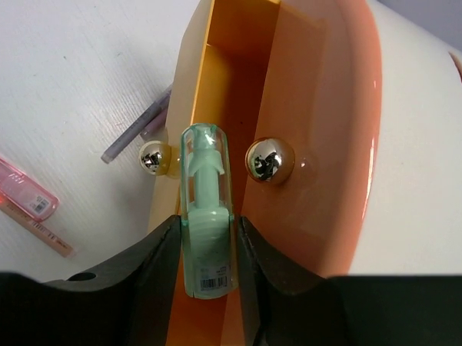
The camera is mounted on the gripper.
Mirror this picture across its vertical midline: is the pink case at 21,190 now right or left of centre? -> right
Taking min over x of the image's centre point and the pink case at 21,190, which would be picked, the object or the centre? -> the object
